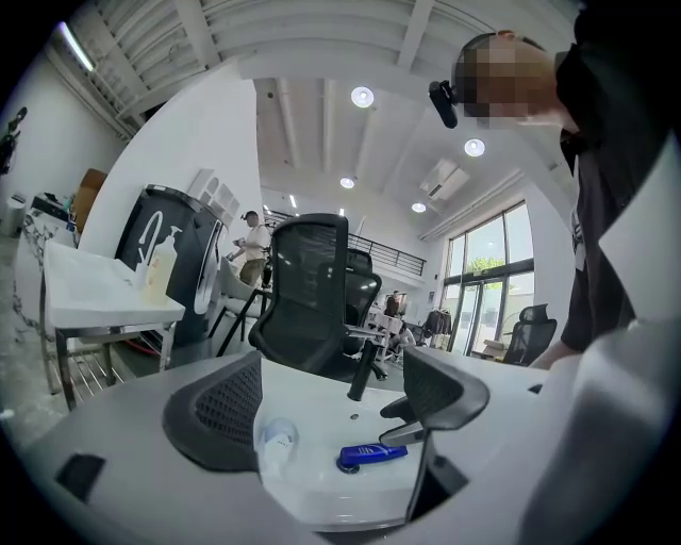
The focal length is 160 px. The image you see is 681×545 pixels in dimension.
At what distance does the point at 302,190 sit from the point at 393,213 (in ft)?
12.806

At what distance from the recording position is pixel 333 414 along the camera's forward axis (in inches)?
12.27

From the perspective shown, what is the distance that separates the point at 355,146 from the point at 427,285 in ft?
19.423

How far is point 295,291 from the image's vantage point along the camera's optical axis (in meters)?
0.648

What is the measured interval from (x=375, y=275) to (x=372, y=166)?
5.758 m

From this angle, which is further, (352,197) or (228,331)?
(352,197)

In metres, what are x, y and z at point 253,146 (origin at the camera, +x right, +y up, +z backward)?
(-1.650, 2.569, -2.538)

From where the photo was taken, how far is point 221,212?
7.321 ft

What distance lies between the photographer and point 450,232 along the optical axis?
517.1 centimetres

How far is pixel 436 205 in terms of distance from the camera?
5.120 metres

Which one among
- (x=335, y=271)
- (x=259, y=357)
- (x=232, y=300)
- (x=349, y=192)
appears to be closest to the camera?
(x=259, y=357)

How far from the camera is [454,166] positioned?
3.424 meters

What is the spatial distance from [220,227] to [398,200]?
6603 millimetres

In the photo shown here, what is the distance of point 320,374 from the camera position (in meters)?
0.477

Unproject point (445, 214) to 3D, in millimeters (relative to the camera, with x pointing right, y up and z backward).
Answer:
(4054, 2181, -5081)

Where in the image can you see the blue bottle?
(371,456)

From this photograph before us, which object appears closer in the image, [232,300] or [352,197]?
[232,300]

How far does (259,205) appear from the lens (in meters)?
3.623
